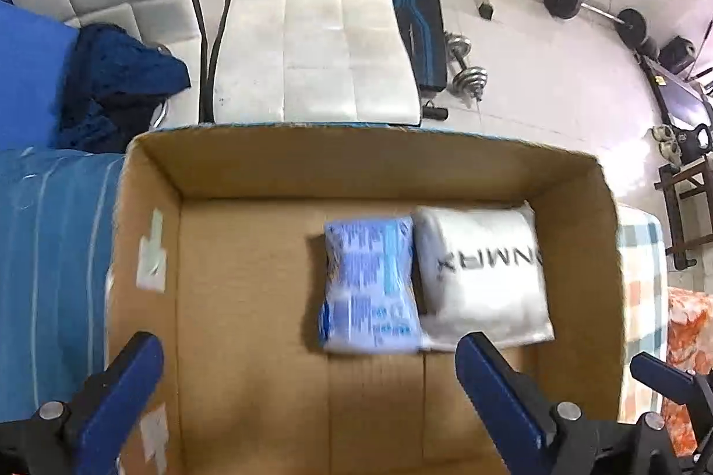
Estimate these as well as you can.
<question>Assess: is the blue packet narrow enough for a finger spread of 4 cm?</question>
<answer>No</answer>
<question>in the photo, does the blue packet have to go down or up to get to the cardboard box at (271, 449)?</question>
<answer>down</answer>
